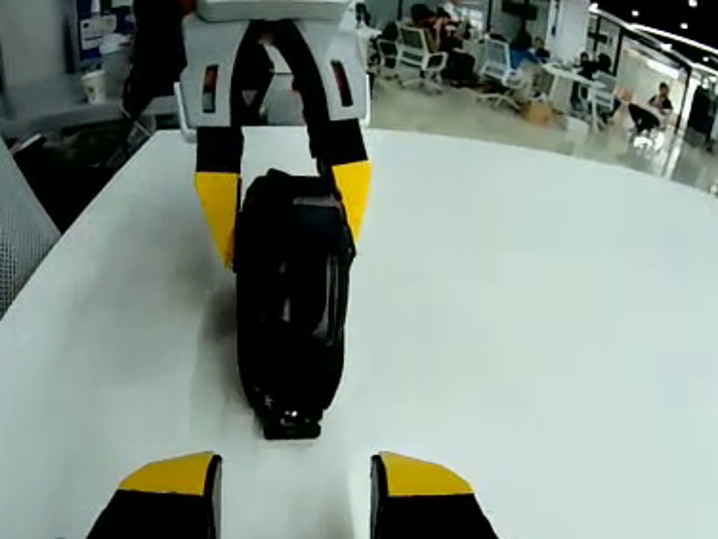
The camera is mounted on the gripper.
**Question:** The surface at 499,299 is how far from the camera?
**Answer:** about 25.9 centimeters

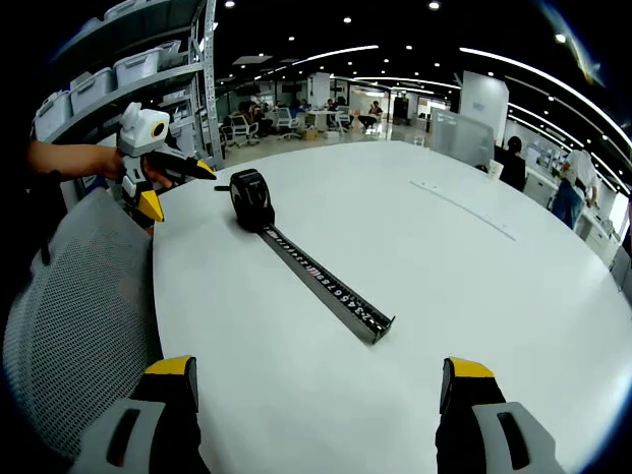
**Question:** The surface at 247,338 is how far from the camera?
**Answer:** about 17.8 centimeters

